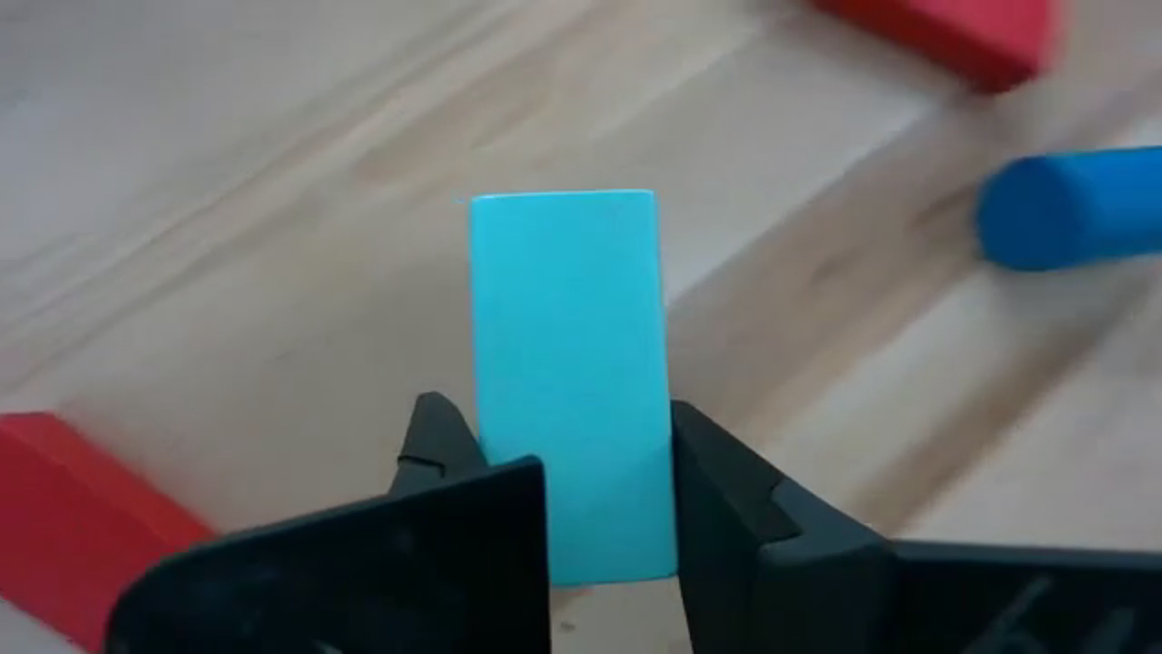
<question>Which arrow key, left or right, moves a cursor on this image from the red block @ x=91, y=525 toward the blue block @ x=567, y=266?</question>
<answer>right</answer>
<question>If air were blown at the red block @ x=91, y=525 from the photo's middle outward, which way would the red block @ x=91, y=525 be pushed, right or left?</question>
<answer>left</answer>
